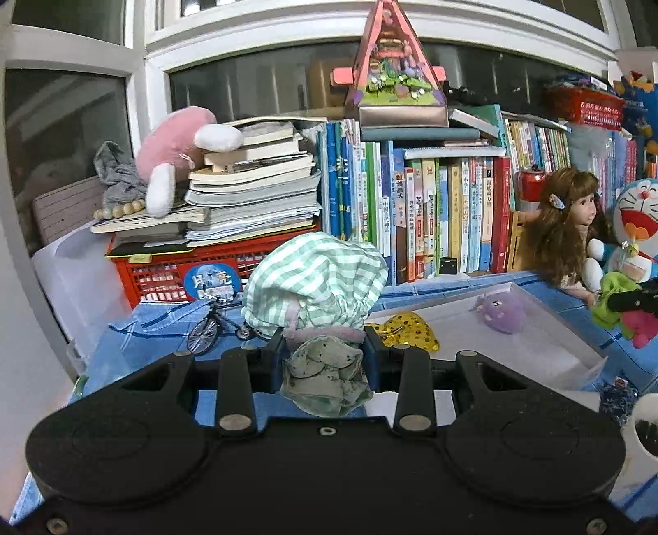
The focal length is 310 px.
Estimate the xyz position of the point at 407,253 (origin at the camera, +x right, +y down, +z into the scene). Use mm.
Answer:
(144, -11, 543)

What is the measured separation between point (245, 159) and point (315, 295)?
376 millimetres

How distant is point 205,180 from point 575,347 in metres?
0.56

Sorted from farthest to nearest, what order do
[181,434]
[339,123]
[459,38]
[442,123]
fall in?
[459,38] > [442,123] > [339,123] > [181,434]

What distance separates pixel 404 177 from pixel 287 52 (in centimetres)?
41.3

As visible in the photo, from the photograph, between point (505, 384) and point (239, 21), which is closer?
point (505, 384)

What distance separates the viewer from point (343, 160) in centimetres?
44.2

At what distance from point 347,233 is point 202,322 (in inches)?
10.45

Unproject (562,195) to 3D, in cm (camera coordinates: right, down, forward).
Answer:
(41.3, -11.3, 41.4)

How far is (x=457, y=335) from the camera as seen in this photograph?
38.1cm

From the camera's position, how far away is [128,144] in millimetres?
545

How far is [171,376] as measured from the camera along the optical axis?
76mm

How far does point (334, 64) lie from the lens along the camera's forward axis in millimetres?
599

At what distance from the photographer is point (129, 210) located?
16.46 inches

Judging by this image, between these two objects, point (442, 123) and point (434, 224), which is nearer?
point (442, 123)

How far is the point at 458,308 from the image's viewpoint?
0.42 meters

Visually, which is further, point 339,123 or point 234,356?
point 339,123

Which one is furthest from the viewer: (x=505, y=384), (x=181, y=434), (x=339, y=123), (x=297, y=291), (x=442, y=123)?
(x=442, y=123)

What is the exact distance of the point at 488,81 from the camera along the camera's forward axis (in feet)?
2.04

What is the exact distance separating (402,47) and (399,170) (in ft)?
0.84

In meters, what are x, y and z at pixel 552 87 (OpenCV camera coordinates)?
(0.561, -0.428, 0.517)

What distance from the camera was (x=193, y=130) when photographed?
40.8 centimetres

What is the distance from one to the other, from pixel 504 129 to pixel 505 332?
14.65 inches
